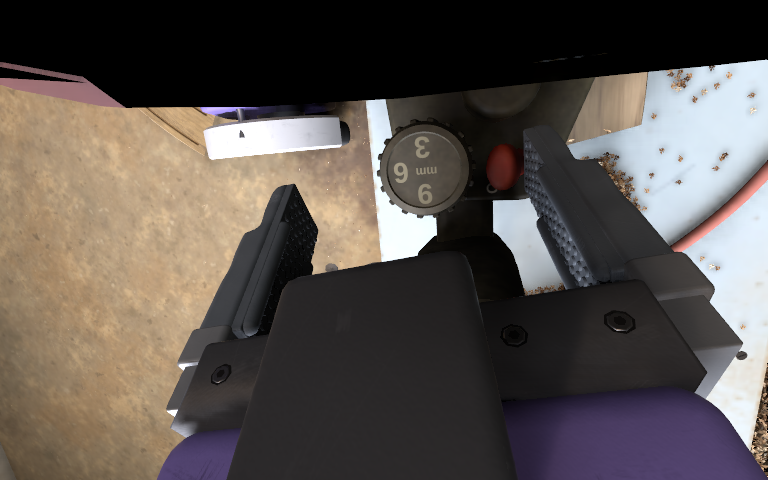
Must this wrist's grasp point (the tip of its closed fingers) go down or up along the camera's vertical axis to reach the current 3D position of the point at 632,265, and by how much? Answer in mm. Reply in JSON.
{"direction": "down", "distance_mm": 29}

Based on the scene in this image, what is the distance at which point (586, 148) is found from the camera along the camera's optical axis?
0.252 metres

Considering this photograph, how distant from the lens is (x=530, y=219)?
27.3cm

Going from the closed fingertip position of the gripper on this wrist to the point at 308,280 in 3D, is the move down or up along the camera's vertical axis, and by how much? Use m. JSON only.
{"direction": "down", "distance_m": 0.030}

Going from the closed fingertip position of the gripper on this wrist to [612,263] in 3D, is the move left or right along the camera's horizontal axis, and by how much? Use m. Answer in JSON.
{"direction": "right", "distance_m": 0.042}

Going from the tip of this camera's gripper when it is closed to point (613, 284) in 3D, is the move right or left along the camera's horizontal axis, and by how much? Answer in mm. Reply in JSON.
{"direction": "right", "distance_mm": 33}

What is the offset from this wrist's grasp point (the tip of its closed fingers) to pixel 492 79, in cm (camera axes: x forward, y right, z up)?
(-13.1, -0.3, -1.3)

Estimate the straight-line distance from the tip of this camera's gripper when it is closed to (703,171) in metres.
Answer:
0.220

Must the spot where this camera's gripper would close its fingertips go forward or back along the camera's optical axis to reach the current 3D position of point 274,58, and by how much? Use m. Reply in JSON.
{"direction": "back", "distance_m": 0.127}

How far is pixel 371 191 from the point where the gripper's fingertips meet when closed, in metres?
0.953

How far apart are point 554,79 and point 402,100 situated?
6.22 inches

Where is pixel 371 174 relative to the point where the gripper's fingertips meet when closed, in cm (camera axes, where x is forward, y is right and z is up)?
(93.0, -4.9, 17.4)

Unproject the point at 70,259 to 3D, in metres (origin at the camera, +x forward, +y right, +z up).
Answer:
(1.453, -1.264, -0.079)

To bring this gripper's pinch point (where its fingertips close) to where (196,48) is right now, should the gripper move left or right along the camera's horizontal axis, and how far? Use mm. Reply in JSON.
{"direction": "left", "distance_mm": 27}

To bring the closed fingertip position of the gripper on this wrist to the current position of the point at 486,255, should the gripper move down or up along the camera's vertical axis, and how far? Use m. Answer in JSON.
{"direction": "down", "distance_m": 0.030}

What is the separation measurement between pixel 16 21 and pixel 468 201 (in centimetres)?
16.8

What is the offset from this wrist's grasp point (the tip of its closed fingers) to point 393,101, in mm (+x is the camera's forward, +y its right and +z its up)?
(11, -7, 41)

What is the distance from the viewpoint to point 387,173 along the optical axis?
0.132 m

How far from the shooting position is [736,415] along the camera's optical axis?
0.909ft
